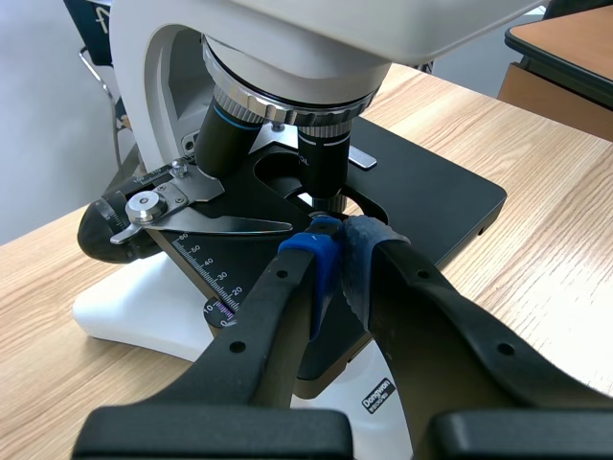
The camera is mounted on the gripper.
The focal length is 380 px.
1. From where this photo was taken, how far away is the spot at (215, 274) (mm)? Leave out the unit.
151
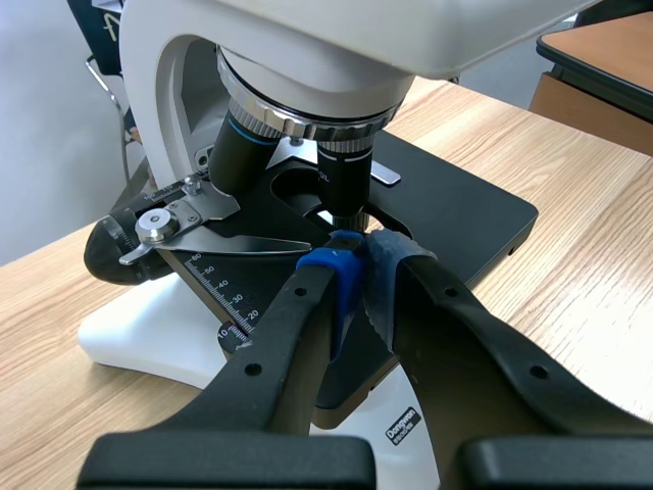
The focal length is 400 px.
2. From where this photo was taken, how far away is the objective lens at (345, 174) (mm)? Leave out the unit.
154
